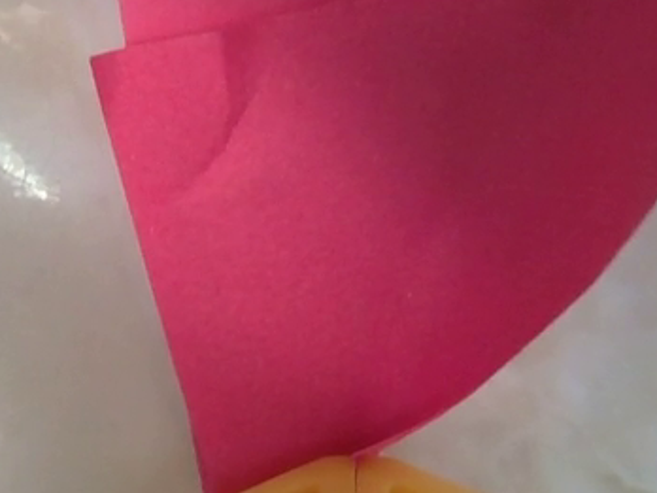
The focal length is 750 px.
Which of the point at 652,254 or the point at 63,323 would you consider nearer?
the point at 63,323

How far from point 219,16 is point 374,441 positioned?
0.057 m

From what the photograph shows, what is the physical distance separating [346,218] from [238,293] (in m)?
0.016

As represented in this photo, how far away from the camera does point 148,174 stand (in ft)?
0.292

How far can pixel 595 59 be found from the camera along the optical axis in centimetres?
10.4

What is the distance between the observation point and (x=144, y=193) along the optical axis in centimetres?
8.9

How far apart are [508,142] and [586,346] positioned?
32mm

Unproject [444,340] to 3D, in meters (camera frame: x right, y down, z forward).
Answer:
(0.015, 0.012, 0.098)

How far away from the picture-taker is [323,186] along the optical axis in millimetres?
93

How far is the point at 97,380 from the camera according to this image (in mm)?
89

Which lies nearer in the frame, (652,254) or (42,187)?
(42,187)

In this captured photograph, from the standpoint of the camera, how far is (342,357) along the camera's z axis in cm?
9.4

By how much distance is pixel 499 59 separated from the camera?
100 millimetres

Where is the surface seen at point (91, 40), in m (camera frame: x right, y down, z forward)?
(-0.028, -0.024, 0.088)

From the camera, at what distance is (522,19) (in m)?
0.102

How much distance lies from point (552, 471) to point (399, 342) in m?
0.031

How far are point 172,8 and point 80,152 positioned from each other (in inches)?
0.81

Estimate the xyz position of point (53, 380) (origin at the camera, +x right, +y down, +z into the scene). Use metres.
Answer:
(-0.032, 0.015, 0.087)

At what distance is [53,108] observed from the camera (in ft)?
0.286
